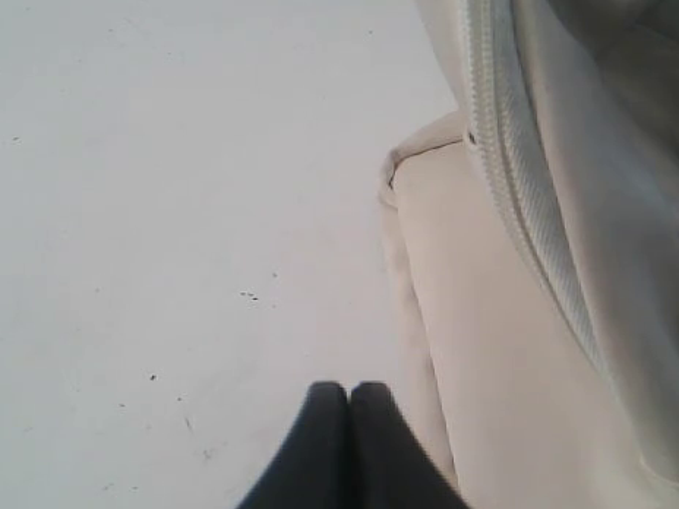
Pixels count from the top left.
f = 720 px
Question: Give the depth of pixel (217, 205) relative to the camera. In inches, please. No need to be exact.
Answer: 15 in

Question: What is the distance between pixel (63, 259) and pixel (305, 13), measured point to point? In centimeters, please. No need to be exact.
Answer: 29 cm

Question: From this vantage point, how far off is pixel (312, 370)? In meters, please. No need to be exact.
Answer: 0.30 m

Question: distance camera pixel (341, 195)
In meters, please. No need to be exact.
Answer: 0.38 m

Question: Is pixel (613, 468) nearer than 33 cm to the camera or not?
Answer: Yes

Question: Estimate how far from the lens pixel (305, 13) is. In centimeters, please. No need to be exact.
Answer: 55 cm

